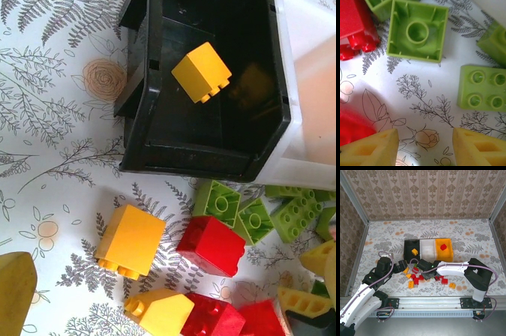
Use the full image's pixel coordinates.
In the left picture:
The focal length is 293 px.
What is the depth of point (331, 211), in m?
0.313
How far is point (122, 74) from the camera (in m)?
0.259
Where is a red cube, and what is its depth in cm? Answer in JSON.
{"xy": [211, 245], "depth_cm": 22.0}
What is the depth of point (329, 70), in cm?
32.6
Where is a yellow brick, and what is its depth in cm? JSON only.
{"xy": [131, 240], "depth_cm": 19.3}
